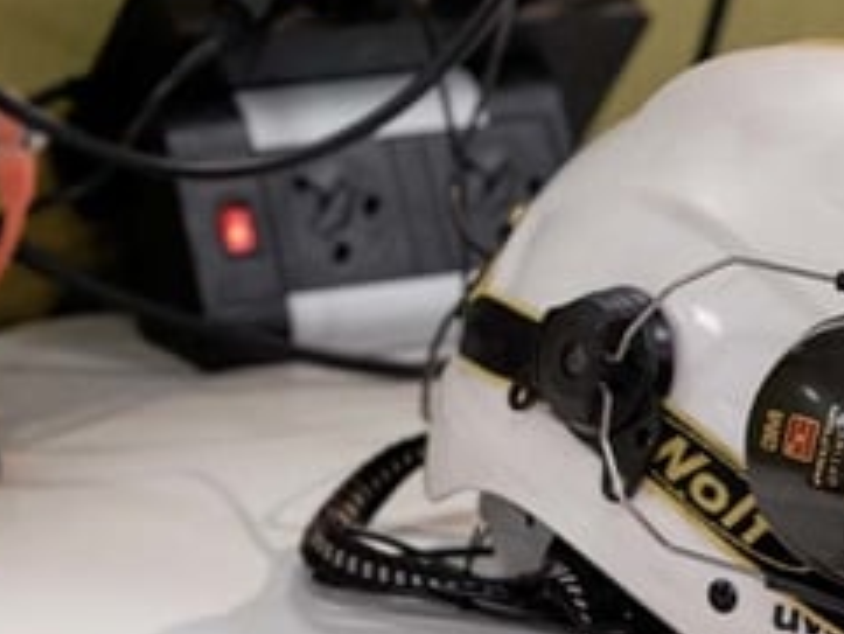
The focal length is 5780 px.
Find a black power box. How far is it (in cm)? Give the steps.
Location: (362, 194)
Edge pixels: (96, 215), (635, 47)
Apparent size = √((635 - 96)² + (215 - 47)²) = 565 px
Real size ≈ 20.8 cm
Depth = focal length × real size / apparent size = 5780 × 20.8 / 565 = 212.8 cm
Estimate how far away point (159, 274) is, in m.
2.133
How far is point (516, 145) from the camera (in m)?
2.159
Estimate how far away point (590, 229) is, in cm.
181.1
